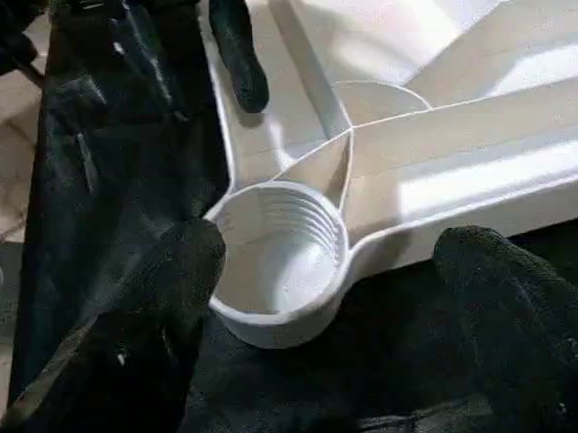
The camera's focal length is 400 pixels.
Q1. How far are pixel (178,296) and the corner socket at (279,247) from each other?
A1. The actual distance between pixel (178,296) and the corner socket at (279,247) is close to 8.4 cm.

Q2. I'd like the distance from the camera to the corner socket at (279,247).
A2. The distance between the lens and the corner socket at (279,247) is 15.6 cm.

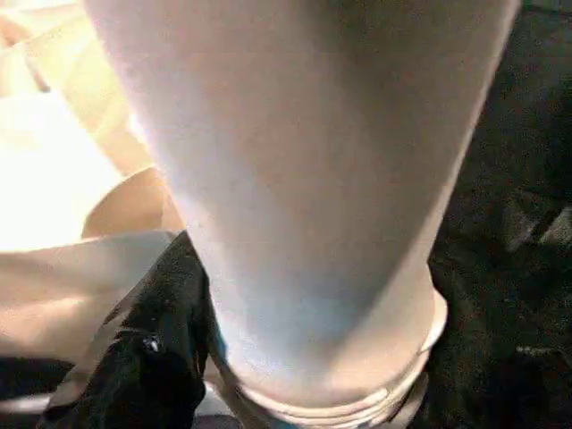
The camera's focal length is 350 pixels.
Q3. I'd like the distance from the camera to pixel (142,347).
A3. The distance between the lens and pixel (142,347) is 6.1 cm.

